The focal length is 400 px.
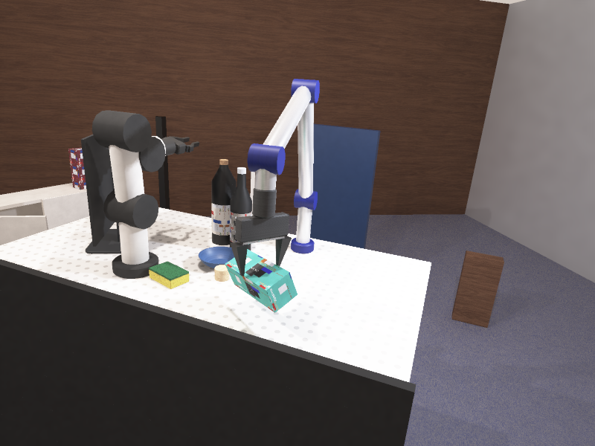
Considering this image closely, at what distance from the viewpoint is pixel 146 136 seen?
1118 mm

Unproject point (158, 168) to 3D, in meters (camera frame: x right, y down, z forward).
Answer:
(-0.419, -0.164, 1.201)

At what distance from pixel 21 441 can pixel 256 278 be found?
2.860 ft

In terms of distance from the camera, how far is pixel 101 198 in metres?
1.238

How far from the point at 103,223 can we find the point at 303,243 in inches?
26.35

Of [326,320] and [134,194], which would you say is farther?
[134,194]

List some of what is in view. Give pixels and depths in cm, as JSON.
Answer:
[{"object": "bottle", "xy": [222, 203], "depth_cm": 142.8}, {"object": "cylinder", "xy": [222, 273], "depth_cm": 120.9}, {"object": "bowl", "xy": [216, 256], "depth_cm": 136.4}, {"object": "box", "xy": [263, 281], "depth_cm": 95.0}]

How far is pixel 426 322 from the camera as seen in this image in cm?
277.4

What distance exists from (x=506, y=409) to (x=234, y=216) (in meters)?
1.746

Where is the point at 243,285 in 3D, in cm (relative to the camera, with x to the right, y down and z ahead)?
(-13.9, 16.0, 103.0)

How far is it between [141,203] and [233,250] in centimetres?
37.4

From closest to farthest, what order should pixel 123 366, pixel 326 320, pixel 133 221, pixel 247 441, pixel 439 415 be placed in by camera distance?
1. pixel 247 441
2. pixel 123 366
3. pixel 326 320
4. pixel 133 221
5. pixel 439 415

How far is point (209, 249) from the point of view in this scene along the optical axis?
136.1 centimetres

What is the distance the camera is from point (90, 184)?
1136mm

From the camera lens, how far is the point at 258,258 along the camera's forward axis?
1.038m

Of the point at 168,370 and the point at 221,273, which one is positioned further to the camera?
the point at 221,273

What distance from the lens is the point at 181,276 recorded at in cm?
117.1

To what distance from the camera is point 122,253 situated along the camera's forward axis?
3.967 ft
